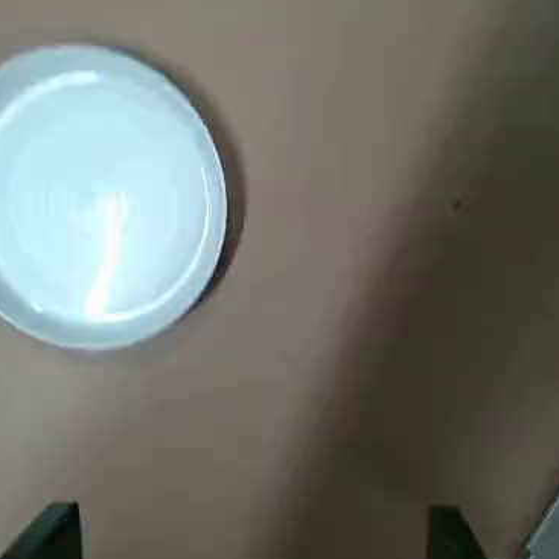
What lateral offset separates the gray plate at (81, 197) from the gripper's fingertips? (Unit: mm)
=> 130 millimeters left.
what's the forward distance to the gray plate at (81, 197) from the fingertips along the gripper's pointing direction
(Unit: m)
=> Roughly 0.238 meters.
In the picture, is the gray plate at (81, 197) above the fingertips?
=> Yes.
